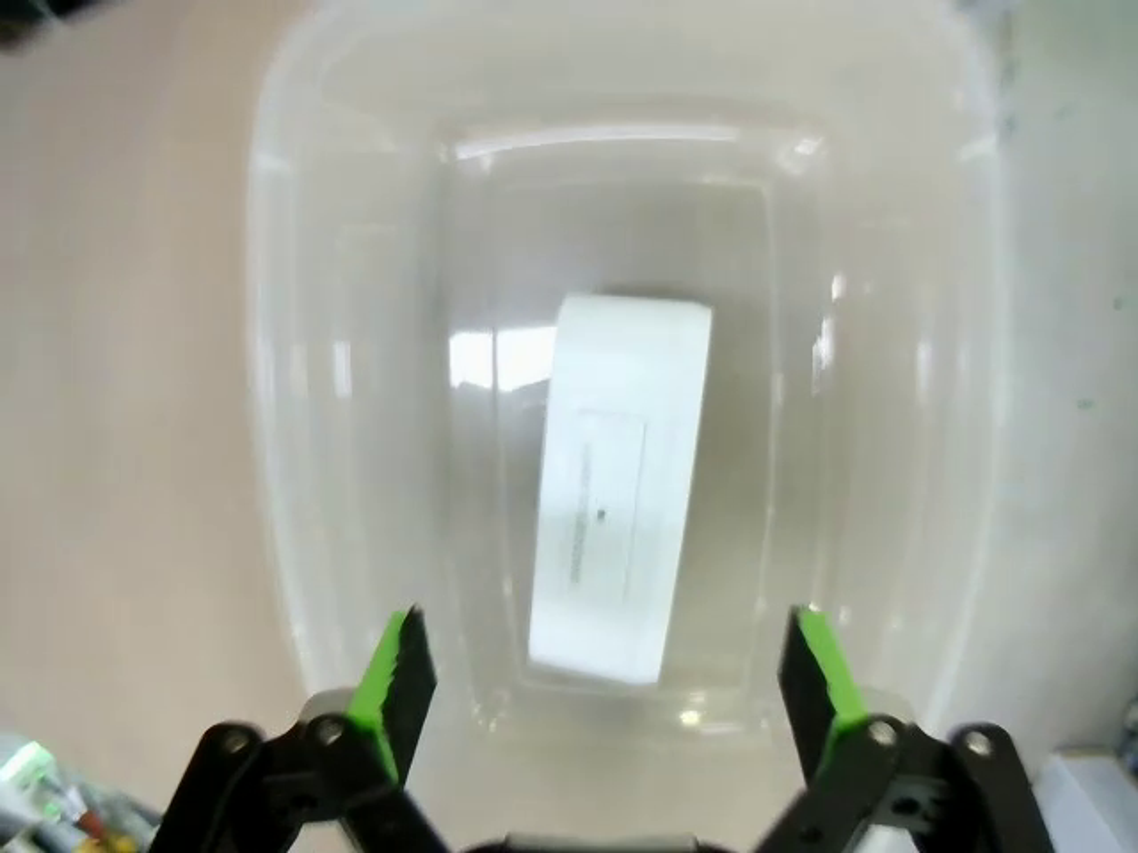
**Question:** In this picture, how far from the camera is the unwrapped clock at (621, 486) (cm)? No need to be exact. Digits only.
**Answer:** 20

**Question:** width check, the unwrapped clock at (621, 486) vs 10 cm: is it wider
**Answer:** No.

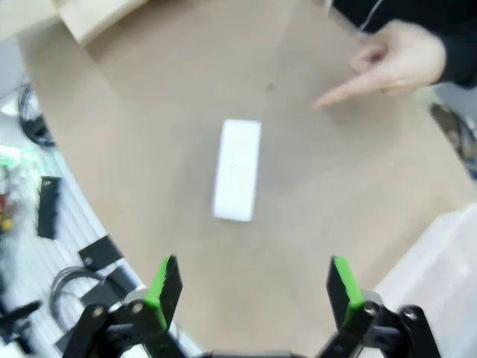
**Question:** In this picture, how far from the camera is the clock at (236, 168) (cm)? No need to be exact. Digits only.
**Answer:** 34

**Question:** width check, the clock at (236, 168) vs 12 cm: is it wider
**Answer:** No.

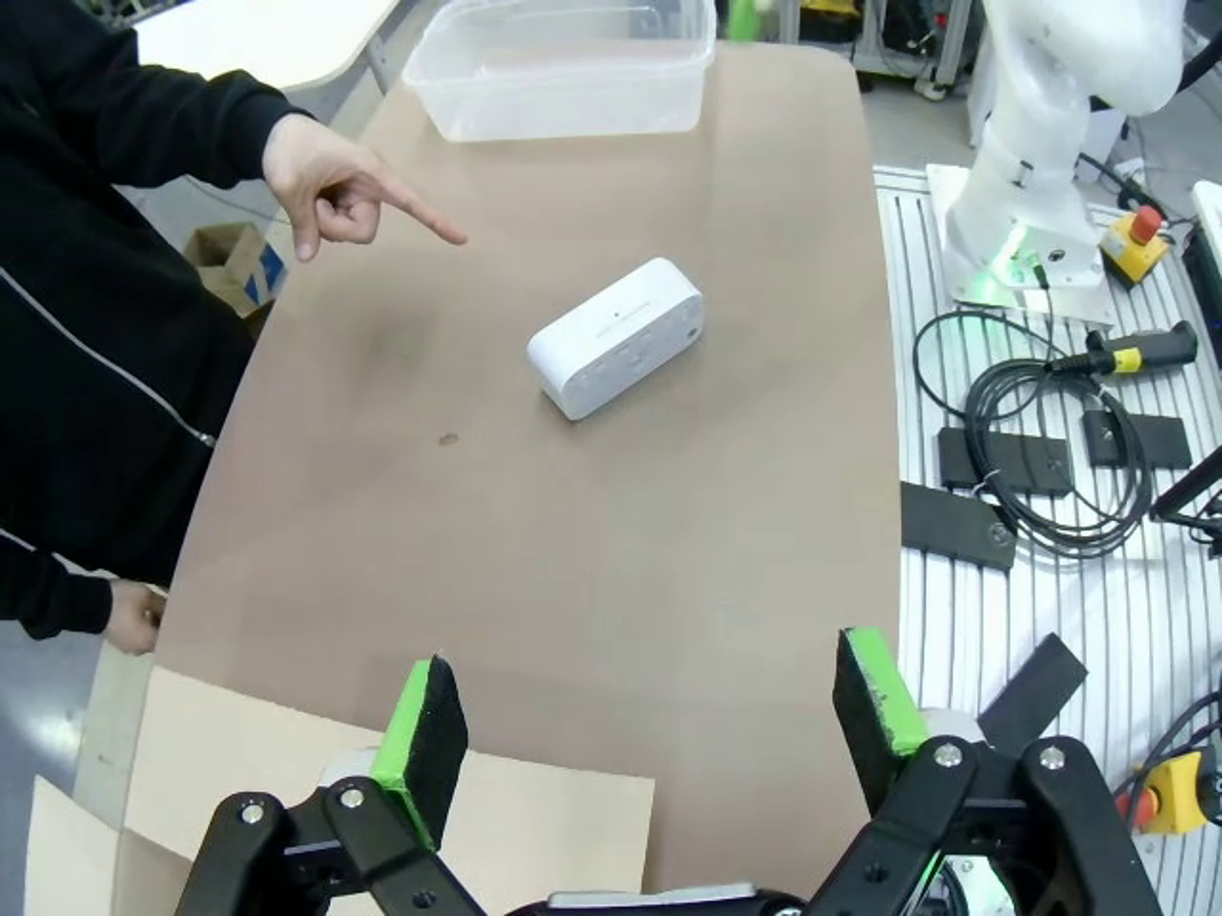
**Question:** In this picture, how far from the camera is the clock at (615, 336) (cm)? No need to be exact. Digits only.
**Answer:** 49

